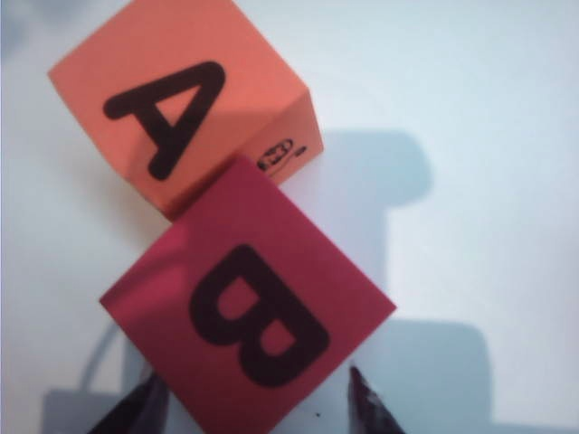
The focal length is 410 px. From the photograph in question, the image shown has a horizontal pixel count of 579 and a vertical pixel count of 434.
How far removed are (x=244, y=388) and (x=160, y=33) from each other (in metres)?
0.09

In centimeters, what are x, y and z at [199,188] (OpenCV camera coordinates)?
(-2.4, -0.7, 10.2)

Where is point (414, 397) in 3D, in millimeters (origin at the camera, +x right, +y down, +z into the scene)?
(38, 58, 132)

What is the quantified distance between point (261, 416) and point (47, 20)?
17.6 cm

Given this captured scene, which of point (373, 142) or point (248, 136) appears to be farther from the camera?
point (373, 142)

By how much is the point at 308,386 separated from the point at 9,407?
0.422 feet

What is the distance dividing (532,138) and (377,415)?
106 mm

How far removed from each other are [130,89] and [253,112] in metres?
0.03

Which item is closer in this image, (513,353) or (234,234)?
(234,234)

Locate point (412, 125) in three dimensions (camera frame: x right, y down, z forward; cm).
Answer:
(4.1, -3.1, 14.3)

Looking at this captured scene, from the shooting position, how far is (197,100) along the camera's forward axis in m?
0.10

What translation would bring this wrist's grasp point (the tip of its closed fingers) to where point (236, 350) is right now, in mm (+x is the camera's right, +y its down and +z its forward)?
(-4, -6, -1)

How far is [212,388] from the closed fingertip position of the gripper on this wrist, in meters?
0.01

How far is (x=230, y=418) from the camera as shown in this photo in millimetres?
94

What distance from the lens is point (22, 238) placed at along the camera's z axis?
16.0cm

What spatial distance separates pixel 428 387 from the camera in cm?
13.2

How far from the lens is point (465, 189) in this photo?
0.451 feet

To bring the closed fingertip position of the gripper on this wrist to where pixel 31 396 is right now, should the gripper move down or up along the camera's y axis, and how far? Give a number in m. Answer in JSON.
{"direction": "down", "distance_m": 0.029}

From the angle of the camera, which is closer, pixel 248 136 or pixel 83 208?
pixel 248 136

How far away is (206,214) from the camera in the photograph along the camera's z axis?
10.0 cm

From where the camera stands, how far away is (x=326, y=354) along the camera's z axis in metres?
0.09

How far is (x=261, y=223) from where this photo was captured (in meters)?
0.10

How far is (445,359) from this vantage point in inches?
5.20

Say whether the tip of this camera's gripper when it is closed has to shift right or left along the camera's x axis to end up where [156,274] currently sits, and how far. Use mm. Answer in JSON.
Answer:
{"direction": "left", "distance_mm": 24}

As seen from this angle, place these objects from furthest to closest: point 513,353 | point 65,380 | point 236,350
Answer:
point 65,380 → point 513,353 → point 236,350

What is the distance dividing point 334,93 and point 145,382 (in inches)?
4.34

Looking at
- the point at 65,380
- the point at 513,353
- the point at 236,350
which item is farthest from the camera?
the point at 65,380
